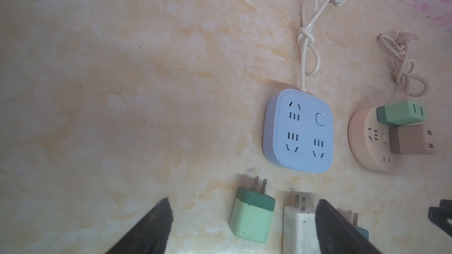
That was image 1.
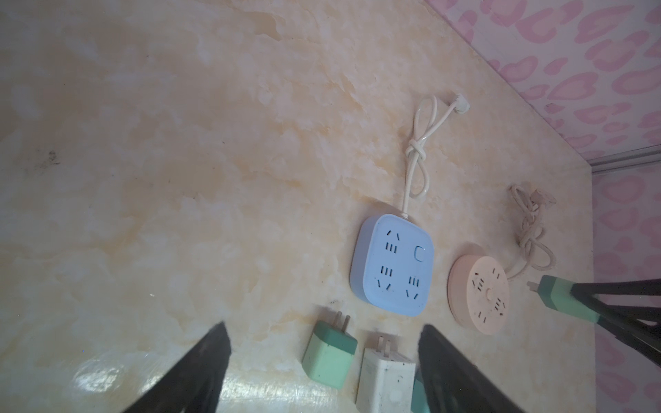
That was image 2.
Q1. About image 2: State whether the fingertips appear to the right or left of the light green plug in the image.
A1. left

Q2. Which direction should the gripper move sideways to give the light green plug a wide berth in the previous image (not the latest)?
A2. left

